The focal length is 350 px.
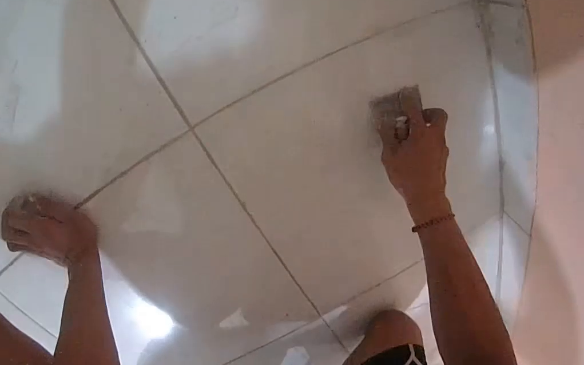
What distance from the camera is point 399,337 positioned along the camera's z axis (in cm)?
56.1

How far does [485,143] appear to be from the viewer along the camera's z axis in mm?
510

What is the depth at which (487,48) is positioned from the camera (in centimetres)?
41.8

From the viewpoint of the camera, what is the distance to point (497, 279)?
73.0 cm

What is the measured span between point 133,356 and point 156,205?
0.971ft

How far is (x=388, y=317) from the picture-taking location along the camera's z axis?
62.5 cm

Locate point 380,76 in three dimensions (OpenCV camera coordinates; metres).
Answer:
(0.105, -0.130, 0.405)

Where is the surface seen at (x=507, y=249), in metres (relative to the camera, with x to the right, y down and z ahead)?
(0.457, 0.131, 0.638)

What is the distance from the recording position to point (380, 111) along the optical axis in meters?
0.416

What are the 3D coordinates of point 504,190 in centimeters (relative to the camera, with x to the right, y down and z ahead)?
(38.8, 0.5, 56.3)

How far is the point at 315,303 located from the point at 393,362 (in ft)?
0.555

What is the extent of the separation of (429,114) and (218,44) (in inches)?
10.03

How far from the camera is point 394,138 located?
400mm

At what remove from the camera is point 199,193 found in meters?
0.589

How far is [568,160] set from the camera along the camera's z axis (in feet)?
1.180
